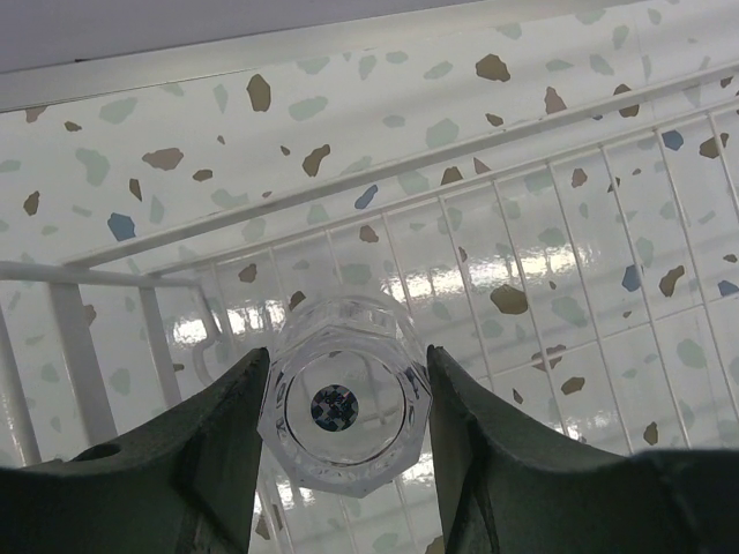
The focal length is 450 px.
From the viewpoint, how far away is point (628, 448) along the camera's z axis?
24.6 centimetres

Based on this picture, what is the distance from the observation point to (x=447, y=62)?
0.246 metres

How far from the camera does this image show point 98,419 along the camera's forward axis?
0.130 metres

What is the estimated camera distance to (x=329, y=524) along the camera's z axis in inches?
9.35

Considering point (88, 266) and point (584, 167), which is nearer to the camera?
point (88, 266)

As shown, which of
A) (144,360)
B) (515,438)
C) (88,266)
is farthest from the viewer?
(144,360)

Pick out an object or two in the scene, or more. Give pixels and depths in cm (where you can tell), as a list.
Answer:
- tiny clear cup (343, 406)
- dish rack (554, 231): 24.6 cm

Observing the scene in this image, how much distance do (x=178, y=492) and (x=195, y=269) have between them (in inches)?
7.13

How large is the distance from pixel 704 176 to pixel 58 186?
35.3 cm

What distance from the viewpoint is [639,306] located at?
9.75 inches

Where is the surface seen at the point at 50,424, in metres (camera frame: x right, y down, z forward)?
(-0.170, 0.075, 0.232)

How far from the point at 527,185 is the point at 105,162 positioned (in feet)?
0.742

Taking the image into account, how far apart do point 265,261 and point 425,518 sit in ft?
0.532

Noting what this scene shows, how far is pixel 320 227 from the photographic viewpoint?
0.789 feet

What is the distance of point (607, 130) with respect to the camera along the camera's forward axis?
24.9cm

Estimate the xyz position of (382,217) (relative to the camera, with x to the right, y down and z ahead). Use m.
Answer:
(0.003, -0.034, 0.242)

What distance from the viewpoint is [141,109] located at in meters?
0.237

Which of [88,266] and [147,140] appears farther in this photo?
[147,140]
